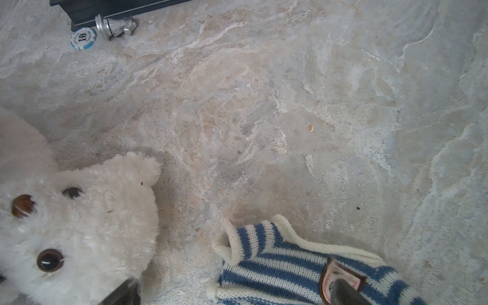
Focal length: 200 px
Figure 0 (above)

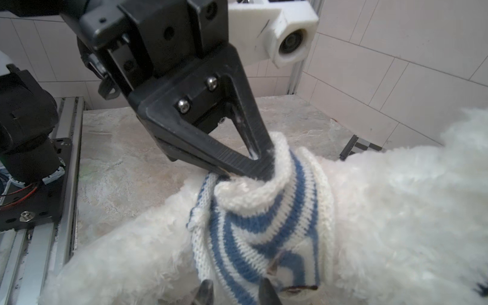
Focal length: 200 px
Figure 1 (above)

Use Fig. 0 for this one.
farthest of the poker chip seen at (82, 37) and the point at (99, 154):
the poker chip seen at (82, 37)
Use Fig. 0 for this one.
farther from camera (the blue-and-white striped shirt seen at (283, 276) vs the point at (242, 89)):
the point at (242, 89)
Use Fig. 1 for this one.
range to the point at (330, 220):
10.4 cm
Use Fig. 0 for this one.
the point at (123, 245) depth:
15.8 cm
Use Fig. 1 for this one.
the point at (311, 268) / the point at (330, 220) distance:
2.7 cm
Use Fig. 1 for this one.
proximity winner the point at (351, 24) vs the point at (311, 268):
the point at (311, 268)
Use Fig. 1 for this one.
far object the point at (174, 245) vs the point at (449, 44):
the point at (449, 44)
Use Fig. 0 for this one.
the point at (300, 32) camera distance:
30.7 cm
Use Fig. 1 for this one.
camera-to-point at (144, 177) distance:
36.6 cm
